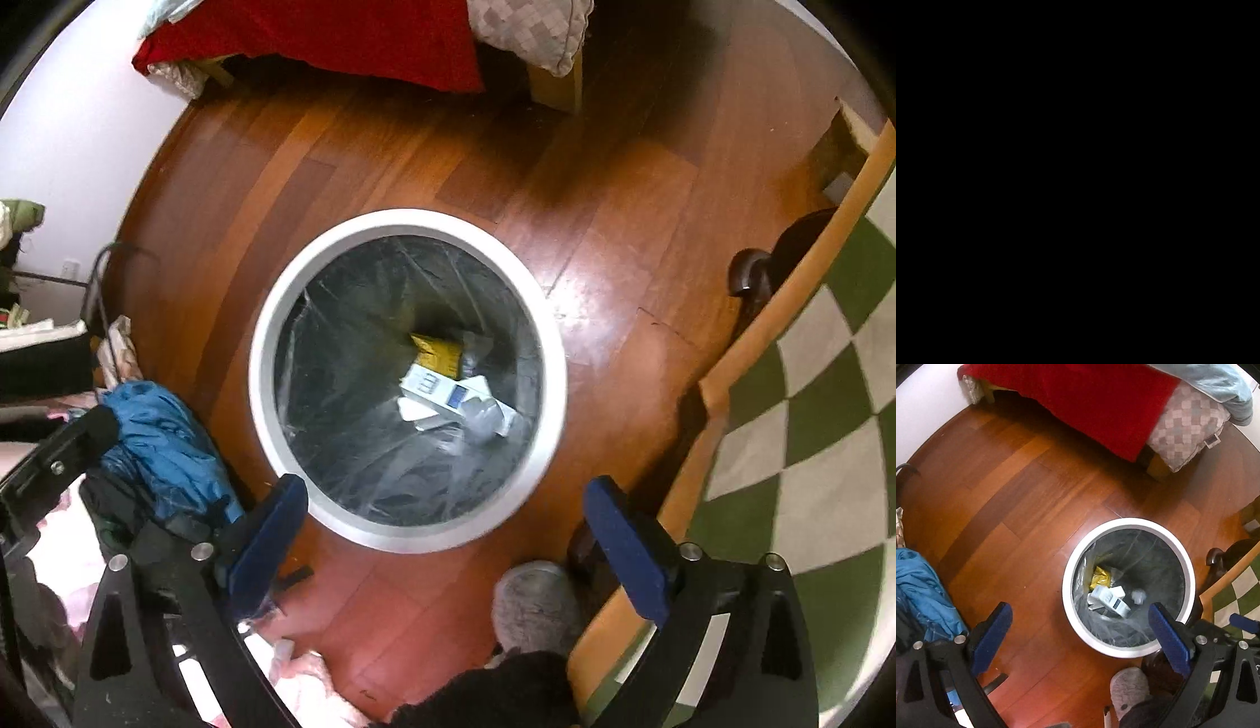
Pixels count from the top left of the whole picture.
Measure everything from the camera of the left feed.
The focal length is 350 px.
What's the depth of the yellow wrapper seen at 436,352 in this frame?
440 millimeters
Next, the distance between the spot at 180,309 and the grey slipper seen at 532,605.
1028 millimeters
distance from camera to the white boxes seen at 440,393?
435 millimeters
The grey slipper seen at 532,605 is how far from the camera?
393 millimeters
